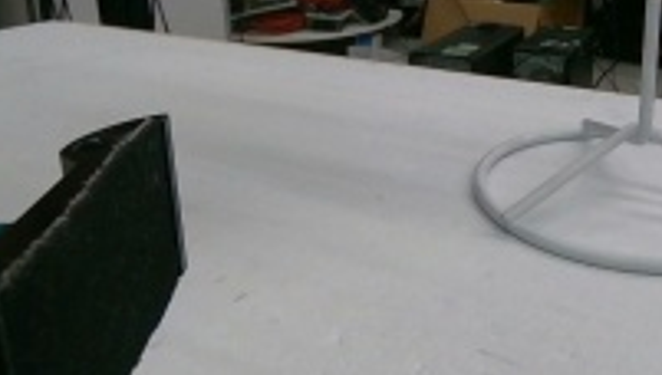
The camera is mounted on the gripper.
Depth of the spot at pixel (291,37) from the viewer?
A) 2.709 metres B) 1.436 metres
A
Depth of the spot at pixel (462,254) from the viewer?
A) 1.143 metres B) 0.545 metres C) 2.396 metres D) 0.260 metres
D
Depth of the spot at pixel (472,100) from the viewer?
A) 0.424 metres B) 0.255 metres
A
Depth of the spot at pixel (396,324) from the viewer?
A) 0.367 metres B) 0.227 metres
B
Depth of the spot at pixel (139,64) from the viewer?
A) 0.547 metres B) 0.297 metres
A
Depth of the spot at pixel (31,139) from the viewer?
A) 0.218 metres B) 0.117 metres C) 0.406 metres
C
